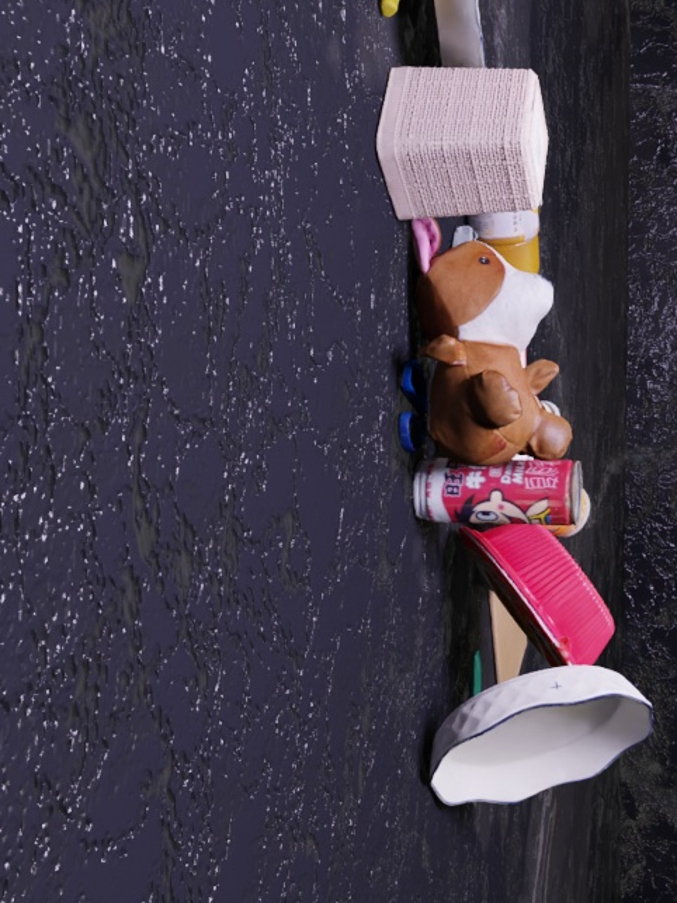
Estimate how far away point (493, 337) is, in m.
0.957
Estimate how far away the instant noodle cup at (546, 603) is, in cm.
119.1
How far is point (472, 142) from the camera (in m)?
0.923
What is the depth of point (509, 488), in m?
1.028
